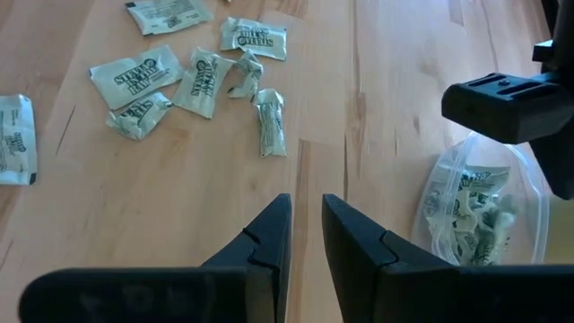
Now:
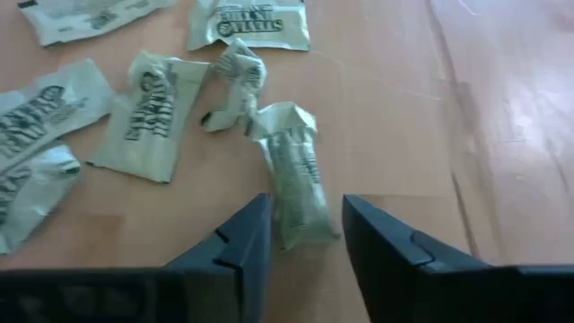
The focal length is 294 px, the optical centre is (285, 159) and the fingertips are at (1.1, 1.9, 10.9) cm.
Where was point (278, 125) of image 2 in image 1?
[266, 99]
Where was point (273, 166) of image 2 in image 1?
[261, 118]
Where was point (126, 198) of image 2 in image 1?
[190, 123]
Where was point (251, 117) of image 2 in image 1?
[254, 94]
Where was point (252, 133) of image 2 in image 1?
[253, 101]
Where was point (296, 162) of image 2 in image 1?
[272, 118]
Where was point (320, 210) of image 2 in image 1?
[281, 141]
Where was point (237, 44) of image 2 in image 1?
[249, 53]
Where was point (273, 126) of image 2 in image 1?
[263, 99]
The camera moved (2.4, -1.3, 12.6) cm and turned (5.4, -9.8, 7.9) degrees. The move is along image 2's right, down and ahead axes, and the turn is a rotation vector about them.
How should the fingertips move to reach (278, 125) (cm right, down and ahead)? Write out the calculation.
Same point in image 1: (266, 99)
Lens distortion: small
Corrected for the turn = (266, 99) rotated by (-5.4, 9.8, -7.9) degrees = (310, 127)
Shift in x = 310 − 278 = 32 px
Pixels from centre = 310 − 285 = 25 px
Depth = (focal length × move right − pixels from centre × move ahead) ÷ shift = (294 × 2.4 − 25 × 12.6) ÷ 32 = (705.6 − 315) ÷ 32 = 390.6 ÷ 32 = 12.2 cm
Right of the camera = (x − centre x) × depth ÷ focal length = (278 − 285) × 12.2 ÷ 294 = -0.3 cm
Down from the camera = (y − centre y) × depth ÷ focal length = (125 − 159) × 12.2 ÷ 294 = -1.4 cm
Offset = (right, down, depth) − fingertips = (-0.3, -1.4, 12.2) − (1.1, 1.9, 10.9) = (-1.4, -3.3, 1.3) cm
Is that point where the fingertips would close? no
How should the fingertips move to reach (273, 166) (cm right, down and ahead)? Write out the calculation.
Same point in image 1: (261, 118)
Lens distortion: small
Corrected for the turn = (261, 118) rotated by (-5.4, 9.8, -7.9) degrees = (308, 146)
Shift in x = 308 − 273 = 35 px
Pixels from centre = 308 − 285 = 23 px
Depth = (focal length × move right − pixels from centre × move ahead) ÷ shift = (294 × 2.4 − 23 × 12.6) ÷ 35 = (705.6 − 289.8) ÷ 35 = 415.8 ÷ 35 = 11.9 cm
Right of the camera = (x − centre x) × depth ÷ focal length = (273 − 285) × 11.9 ÷ 294 = -0.5 cm
Down from the camera = (y − centre y) × depth ÷ focal length = (166 − 159) × 11.9 ÷ 294 = 0.3 cm
Offset = (right, down, depth) − fingertips = (-0.5, 0.3, 11.9) − (1.1, 1.9, 10.9) = (-1.6, -1.6, 1.0) cm
Is that point where the fingertips would close? maybe
